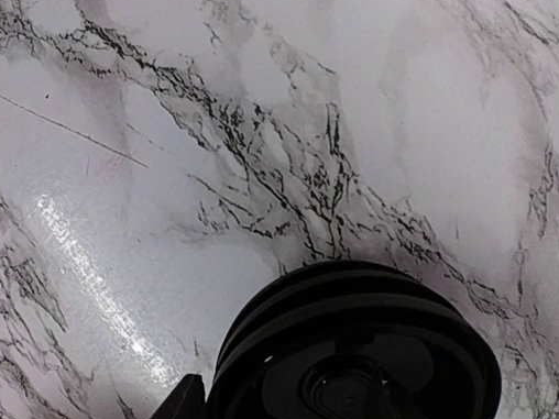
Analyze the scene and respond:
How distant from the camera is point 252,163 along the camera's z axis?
0.490 feet

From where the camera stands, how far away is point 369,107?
0.483 feet

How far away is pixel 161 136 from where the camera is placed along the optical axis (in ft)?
0.496

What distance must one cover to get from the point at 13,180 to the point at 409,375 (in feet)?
0.618

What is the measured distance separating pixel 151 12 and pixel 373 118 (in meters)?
0.111

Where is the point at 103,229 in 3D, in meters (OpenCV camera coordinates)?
(-0.076, 0.009, 0.152)

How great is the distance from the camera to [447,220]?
14.5cm

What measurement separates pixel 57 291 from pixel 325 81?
152 mm

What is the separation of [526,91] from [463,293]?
96 mm

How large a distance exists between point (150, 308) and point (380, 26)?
0.510 ft

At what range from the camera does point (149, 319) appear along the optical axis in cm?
15.1

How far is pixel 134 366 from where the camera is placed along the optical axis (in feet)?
0.496

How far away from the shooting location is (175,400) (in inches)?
3.08

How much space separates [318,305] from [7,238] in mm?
157

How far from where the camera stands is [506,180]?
0.144 meters

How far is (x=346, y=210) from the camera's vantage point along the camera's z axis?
14.7 centimetres

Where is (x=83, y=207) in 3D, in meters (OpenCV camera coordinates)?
(-0.087, -0.001, 0.153)

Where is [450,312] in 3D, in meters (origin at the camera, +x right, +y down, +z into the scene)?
(0.044, 0.027, 0.088)
